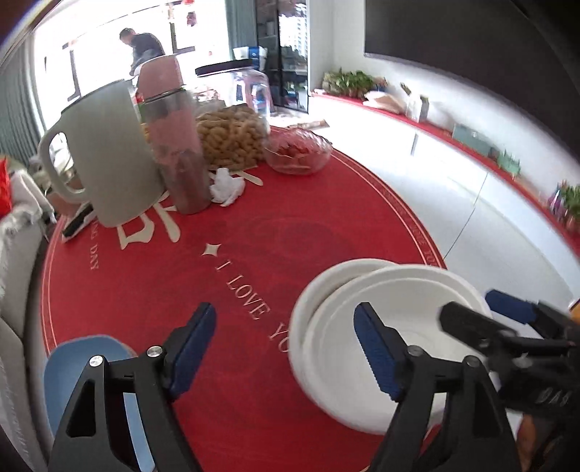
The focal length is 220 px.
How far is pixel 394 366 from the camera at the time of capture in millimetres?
66

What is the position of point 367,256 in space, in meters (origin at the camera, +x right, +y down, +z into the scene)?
(0.096, 0.009, 0.249)

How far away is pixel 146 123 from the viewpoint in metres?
0.204

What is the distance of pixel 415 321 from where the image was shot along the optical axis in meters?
0.161

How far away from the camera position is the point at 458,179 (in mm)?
1033

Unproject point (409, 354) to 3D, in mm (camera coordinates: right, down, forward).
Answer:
(47, 40, 69)

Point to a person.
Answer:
(143, 45)

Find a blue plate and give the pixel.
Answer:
[73,363]

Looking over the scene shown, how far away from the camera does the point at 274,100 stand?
2103 mm

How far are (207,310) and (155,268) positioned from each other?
18.5cm

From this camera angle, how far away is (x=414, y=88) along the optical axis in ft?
3.659

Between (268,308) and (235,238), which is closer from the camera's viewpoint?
(268,308)

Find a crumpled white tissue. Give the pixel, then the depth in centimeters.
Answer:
(227, 185), 31.0 centimeters

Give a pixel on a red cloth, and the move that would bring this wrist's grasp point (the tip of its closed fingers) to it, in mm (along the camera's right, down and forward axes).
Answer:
[254, 232], offset (-38, -54, 148)

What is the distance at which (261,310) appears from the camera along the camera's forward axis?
0.682 ft

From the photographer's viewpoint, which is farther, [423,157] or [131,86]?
[423,157]

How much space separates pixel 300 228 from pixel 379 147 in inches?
59.61

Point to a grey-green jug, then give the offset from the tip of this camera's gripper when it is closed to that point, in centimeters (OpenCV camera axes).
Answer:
[109,153], offset (-27.2, -18.2, 11.2)

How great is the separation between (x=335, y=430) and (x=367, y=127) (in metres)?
1.748

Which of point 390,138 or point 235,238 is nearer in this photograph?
point 235,238

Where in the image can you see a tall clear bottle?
[178,145]

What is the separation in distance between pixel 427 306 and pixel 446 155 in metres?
1.377

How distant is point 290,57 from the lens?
1645mm
